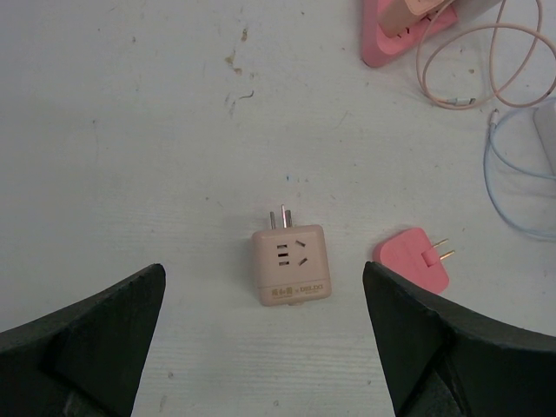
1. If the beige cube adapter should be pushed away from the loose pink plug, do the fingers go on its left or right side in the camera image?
Right.
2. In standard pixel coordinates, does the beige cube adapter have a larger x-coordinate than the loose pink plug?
No.
